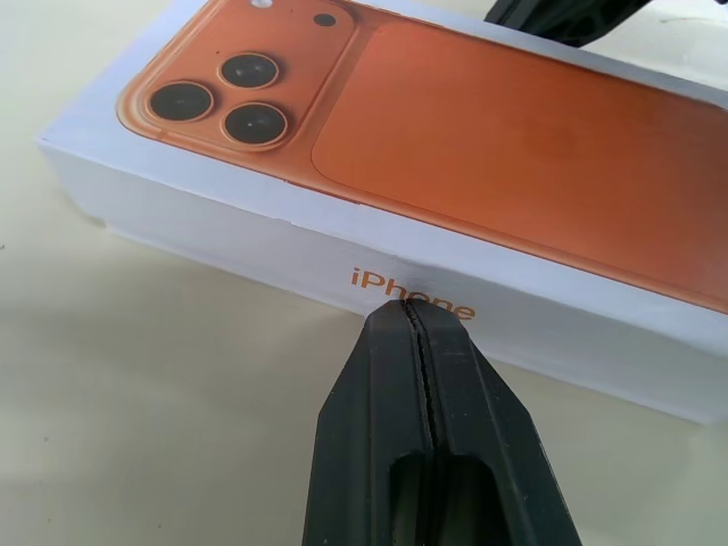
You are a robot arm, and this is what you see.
<question>camera to the spot at pixel x=6, y=265 distance pls</question>
<answer>10.9 cm.</answer>
<question>How far is the spot at pixel x=159, y=257 from where the picture was taken?</question>
<answer>11.2 cm.</answer>
<question>I need to know which is nearer the camera, the spot at pixel x=83, y=226 or the spot at pixel x=243, y=204.</question>
<answer>The spot at pixel x=243, y=204.</answer>
<question>Estimate the distance between the camera and the spot at pixel x=534, y=188.</question>
<answer>9.9 cm.</answer>
<question>Looking at this photo, what's the depth of the spot at pixel x=92, y=305?</question>
<answer>10.6 cm.</answer>
